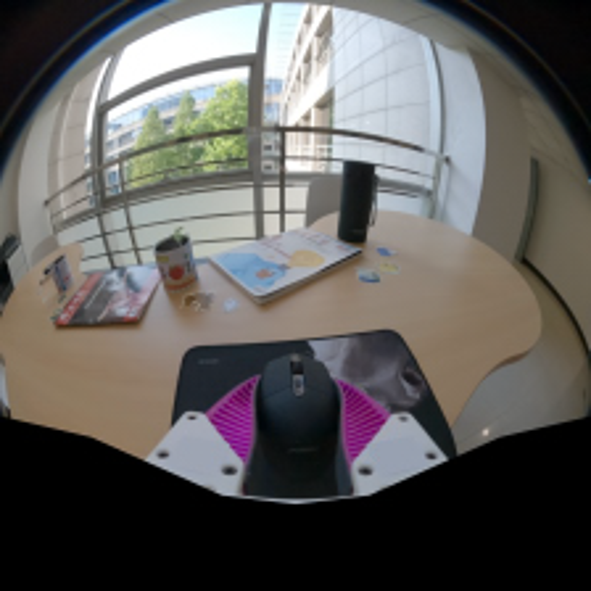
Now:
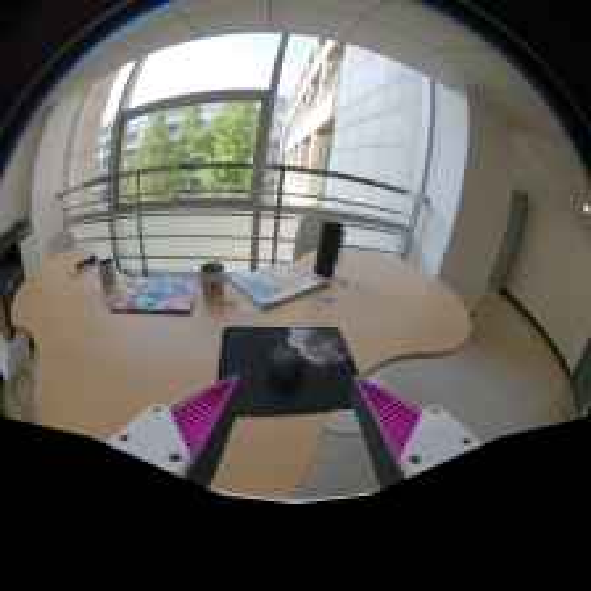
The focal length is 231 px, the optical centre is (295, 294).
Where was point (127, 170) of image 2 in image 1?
[110, 160]
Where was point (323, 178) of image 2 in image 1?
[328, 137]
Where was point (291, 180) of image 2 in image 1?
[293, 142]
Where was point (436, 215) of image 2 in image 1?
[461, 175]
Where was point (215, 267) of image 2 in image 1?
[176, 242]
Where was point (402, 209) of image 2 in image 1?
[421, 170]
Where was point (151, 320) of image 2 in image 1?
[91, 339]
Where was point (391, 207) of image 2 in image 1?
[410, 167]
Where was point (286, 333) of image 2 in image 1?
[302, 353]
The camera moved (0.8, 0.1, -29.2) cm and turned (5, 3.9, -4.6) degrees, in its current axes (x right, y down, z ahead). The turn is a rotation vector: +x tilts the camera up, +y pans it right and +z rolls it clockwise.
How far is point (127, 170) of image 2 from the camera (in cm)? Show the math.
In image 1: (110, 160)
Lens distortion: too large to triangulate
Depth by eye ~ 144.5 cm
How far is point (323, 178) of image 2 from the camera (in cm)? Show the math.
In image 1: (328, 137)
Lens distortion: too large to triangulate
Depth by eye ~ 174.4 cm
